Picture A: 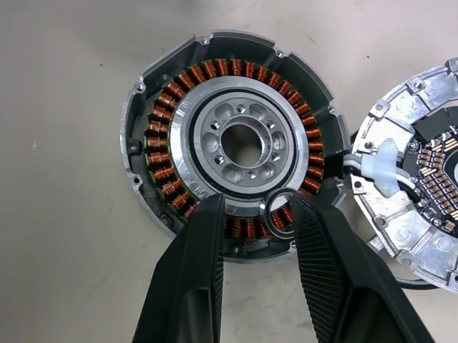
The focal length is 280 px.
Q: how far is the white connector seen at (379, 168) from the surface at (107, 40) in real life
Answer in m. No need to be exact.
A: 0.13 m.
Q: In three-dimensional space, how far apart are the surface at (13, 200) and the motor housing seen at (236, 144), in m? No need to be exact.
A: 0.09 m.
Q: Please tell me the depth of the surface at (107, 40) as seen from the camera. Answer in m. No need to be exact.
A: 0.13 m.
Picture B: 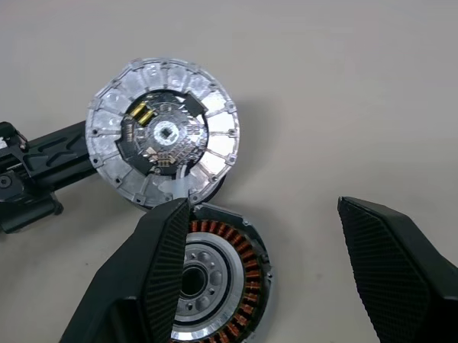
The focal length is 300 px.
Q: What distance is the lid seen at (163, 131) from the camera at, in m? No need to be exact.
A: 0.18 m.
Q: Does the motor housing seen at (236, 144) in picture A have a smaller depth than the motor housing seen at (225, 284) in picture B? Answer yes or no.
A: Yes.
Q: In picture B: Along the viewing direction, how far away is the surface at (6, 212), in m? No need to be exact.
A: 0.18 m.
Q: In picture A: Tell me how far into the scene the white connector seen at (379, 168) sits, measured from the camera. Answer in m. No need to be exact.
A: 0.12 m.
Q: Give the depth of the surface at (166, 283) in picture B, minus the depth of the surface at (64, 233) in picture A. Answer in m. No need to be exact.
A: -0.04 m.
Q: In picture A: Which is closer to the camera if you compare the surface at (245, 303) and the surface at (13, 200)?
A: The surface at (13, 200).
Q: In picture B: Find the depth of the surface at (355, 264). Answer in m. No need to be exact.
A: 0.09 m.
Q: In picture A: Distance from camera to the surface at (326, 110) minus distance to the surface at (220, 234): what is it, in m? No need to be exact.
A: 0.05 m.
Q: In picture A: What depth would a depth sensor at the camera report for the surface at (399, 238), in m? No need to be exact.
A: 0.11 m.
